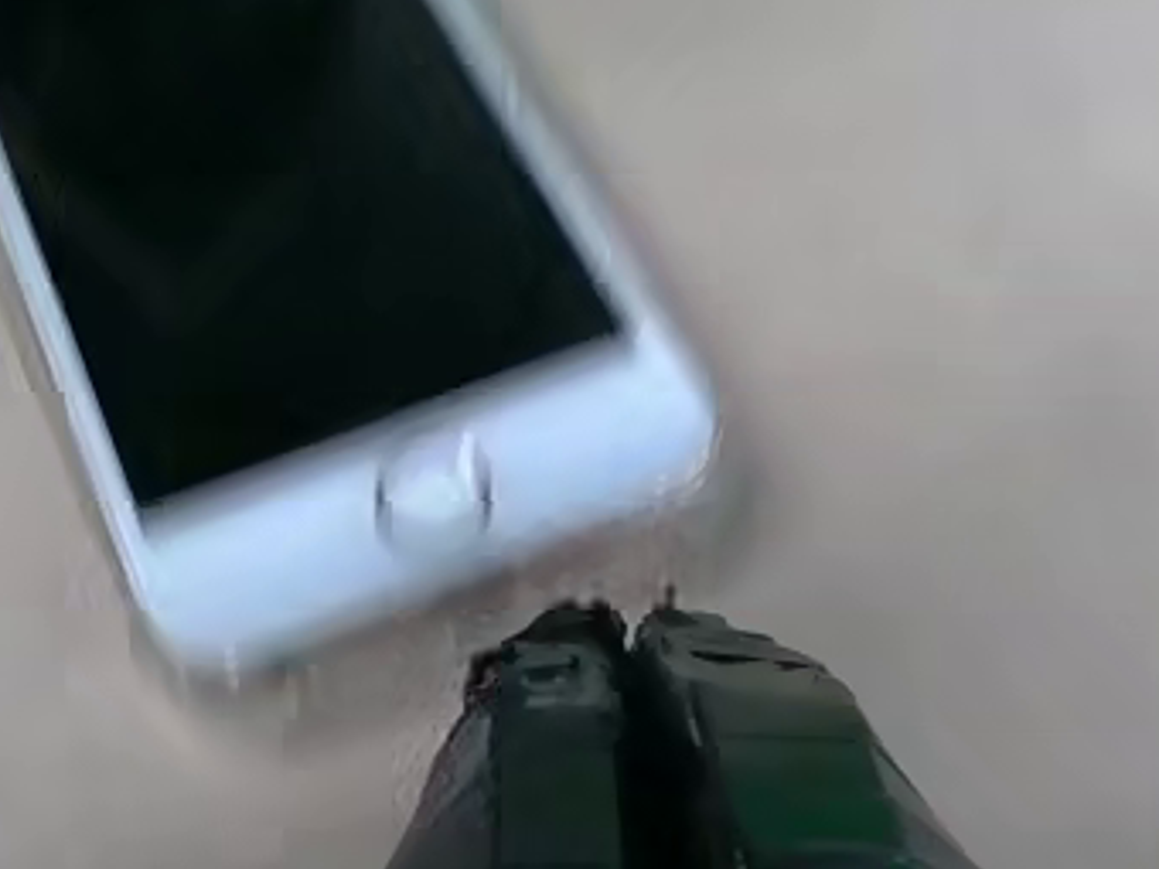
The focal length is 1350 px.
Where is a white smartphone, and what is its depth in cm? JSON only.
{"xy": [359, 359], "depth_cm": 13.0}
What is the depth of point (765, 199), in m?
0.14
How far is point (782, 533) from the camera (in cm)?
12.7
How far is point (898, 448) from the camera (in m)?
0.13
